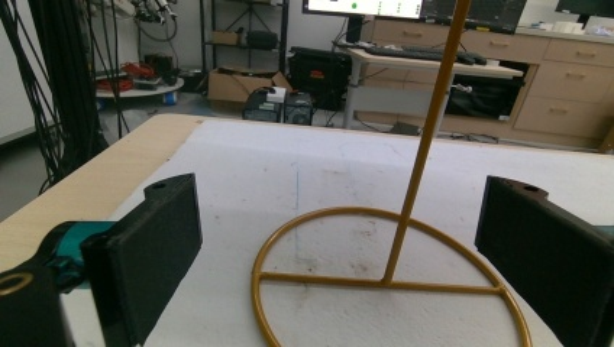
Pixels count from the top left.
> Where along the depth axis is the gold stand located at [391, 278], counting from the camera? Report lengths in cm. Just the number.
19.7
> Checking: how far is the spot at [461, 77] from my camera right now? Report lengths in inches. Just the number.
104.5
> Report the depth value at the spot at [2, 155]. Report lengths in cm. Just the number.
180.3
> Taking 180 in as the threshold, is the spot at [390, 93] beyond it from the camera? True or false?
False
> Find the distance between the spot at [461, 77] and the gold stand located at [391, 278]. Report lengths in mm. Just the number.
2898
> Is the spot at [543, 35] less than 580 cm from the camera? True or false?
True
